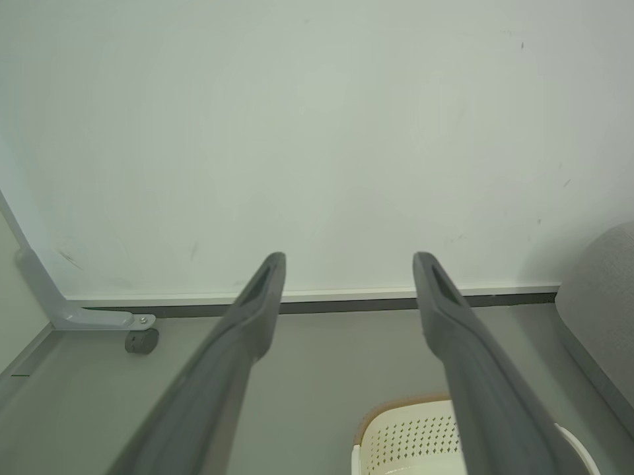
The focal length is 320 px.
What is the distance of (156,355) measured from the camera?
69.3 cm

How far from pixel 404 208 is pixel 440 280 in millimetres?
562

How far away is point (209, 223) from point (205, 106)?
8.73 inches

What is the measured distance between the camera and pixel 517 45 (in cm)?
48.9

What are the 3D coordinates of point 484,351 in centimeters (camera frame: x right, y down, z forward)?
(4.3, 2.9, 7.6)

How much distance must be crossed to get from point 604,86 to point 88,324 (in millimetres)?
1090

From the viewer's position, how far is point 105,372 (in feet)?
2.168

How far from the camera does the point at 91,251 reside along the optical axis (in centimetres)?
69.4

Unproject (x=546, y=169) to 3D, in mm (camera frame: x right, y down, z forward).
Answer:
(458, -137, 592)

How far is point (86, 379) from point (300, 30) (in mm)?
756

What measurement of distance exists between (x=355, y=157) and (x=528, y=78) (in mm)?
324

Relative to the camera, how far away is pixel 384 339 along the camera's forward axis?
70.7 cm

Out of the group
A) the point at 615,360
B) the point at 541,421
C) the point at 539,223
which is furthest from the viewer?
the point at 539,223

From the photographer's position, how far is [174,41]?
502mm

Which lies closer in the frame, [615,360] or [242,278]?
[615,360]

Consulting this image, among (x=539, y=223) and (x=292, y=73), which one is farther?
(x=539, y=223)

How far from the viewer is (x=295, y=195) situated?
628 millimetres

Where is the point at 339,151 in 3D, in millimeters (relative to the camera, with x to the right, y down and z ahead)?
(43, -156, 584)

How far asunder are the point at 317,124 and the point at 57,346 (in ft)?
2.404

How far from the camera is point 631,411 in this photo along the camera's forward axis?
44.4cm

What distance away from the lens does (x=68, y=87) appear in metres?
0.535

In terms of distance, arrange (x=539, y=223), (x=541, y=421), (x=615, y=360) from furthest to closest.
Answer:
(x=539, y=223) > (x=615, y=360) > (x=541, y=421)
